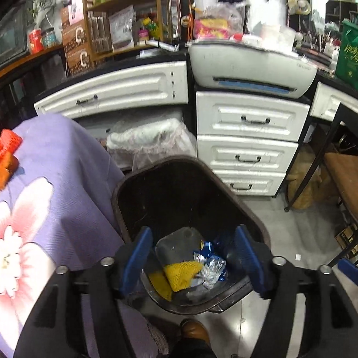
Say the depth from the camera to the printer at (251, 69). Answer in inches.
Around 14.5 inches.

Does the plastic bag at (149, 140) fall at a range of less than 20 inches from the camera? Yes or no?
No.

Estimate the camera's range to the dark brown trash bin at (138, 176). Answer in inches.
Around 13.9 inches.

